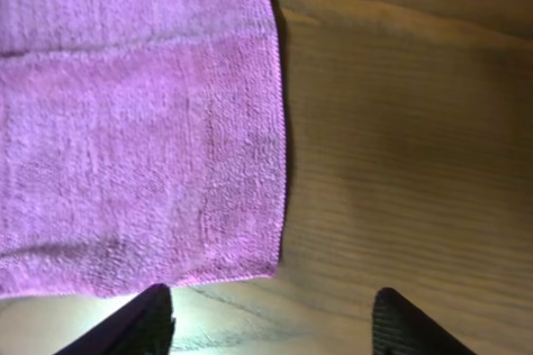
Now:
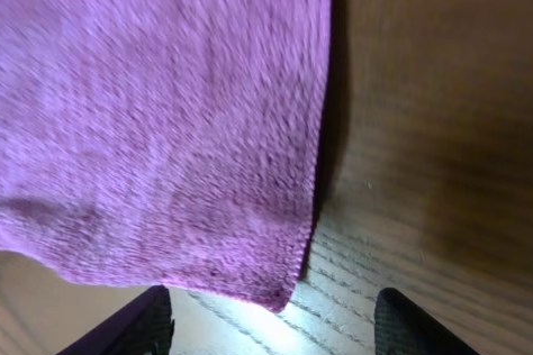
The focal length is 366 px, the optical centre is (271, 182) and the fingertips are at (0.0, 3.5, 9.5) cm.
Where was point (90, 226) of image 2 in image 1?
[118, 251]
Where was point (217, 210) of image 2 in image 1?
[230, 217]
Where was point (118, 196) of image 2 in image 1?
[140, 226]
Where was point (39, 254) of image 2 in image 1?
[74, 280]
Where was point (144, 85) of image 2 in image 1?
[162, 150]
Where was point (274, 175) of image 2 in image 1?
[265, 191]
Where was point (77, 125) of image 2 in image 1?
[101, 180]
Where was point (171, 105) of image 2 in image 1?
[183, 160]
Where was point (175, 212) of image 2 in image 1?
[202, 222]
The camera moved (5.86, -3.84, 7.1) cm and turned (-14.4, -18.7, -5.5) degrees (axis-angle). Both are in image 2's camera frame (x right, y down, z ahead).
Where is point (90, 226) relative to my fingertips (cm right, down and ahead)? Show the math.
In image 1: (118, 251)
Lens distortion: small
With the camera's turn undone = (118, 251) rotated by (14.4, 18.7, 5.5) degrees = (246, 148)
Disparity in x = 246 - 90 = 156 px
Pixels from centre = 246 - 271 = -25 px
Depth = (focal length * move right - pixels from centre * move ahead) / disparity = (366 * 5.86 - (-25) * 7.1) / 156 = (2144.76 - (-177.5)) / 156 = 2322.26 / 156 = 14.9 cm
Right of the camera = (x - centre x) * depth / focal length = (90 - 271) * 14.9 / 366 = -7.4 cm
Down from the camera = (y - centre y) * depth / focal length = (226 - 182) * 14.9 / 366 = 1.8 cm
From the fingertips = (right, down, depth) - fingertips = (-7.4, 1.8, 14.9) - (0.0, 3.5, 9.5) = (-7.4, -1.7, 5.4) cm
Between the fingers? no
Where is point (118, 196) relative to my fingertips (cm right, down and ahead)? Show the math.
In image 1: (140, 226)
Lens distortion: small
With the camera's turn undone = (140, 226) rotated by (14.4, 18.7, 5.5) degrees = (266, 126)
Disparity in x = 266 - 118 = 148 px
Pixels from centre = 266 - 271 = -5 px
Depth = (focal length * move right - pixels from centre * move ahead) / disparity = (366 * 5.86 - (-5) * 7.1) / 148 = (2144.76 - (-35.5)) / 148 = 2180.26 / 148 = 14.7 cm
Right of the camera = (x - centre x) * depth / focal length = (118 - 271) * 14.7 / 366 = -6.1 cm
Down from the camera = (y - centre y) * depth / focal length = (196 - 182) * 14.7 / 366 = 0.6 cm
From the fingertips = (right, down, depth) - fingertips = (-6.1, 0.6, 14.7) - (0.0, 3.5, 9.5) = (-6.1, -2.9, 5.2) cm
Between the fingers? no
